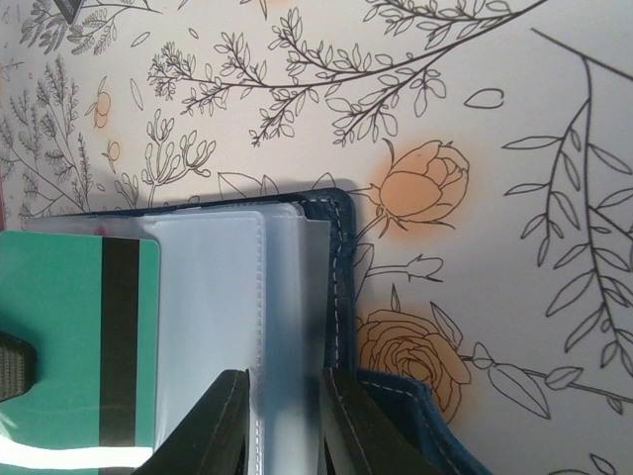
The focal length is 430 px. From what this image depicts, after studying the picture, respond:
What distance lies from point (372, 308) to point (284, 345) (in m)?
0.022

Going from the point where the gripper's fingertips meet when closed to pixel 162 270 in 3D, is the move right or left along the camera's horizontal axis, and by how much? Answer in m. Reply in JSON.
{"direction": "left", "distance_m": 0.041}

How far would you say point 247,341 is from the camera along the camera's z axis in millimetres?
102

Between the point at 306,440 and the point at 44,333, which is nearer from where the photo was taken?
the point at 306,440

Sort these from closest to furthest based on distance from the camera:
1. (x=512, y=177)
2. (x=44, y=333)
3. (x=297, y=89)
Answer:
(x=512, y=177), (x=297, y=89), (x=44, y=333)

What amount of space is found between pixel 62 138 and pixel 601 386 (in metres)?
0.197

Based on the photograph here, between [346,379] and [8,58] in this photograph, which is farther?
[8,58]

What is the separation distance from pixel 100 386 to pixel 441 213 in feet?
0.378

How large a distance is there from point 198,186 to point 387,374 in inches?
3.02

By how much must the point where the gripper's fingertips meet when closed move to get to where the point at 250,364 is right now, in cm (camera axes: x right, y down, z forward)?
(-1.0, -0.4, 0.7)

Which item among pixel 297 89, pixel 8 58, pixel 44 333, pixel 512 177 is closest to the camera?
pixel 512 177

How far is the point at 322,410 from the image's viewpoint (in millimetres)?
86

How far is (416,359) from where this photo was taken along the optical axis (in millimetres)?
92

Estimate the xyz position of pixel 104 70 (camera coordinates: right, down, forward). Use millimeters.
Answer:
(-81, -63, 155)

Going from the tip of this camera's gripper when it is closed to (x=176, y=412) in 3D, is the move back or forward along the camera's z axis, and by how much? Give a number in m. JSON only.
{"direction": "forward", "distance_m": 0.028}

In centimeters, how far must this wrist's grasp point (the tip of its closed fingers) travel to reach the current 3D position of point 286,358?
0.7

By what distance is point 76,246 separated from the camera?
0.414 feet

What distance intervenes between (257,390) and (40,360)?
8.0 centimetres

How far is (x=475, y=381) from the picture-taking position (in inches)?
3.37

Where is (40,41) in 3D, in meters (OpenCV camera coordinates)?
(-0.127, -0.090, 0.184)

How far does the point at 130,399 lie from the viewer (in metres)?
0.130

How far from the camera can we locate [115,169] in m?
0.152

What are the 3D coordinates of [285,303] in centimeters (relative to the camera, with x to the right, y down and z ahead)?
(-0.7, 1.5, 9.6)

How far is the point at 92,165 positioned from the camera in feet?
0.527

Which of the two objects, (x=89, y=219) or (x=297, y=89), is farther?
(x=89, y=219)

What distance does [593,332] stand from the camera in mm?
75
